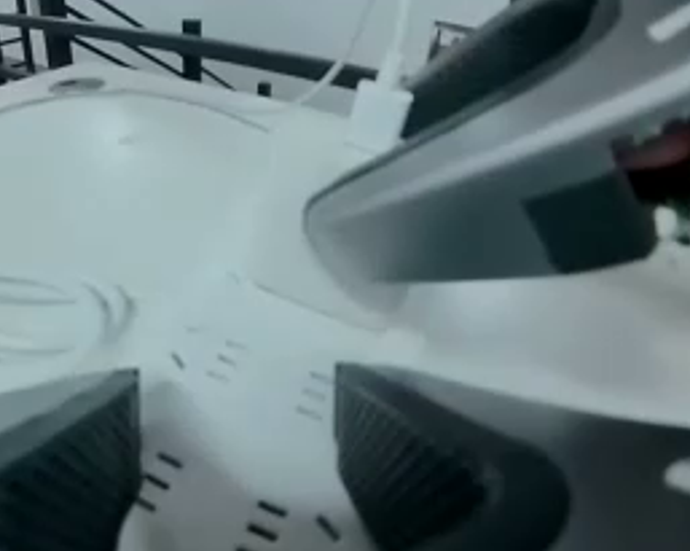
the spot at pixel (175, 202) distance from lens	22.4 centimetres
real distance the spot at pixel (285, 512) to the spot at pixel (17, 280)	14.2 centimetres
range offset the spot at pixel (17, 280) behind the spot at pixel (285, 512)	3.9 centimetres
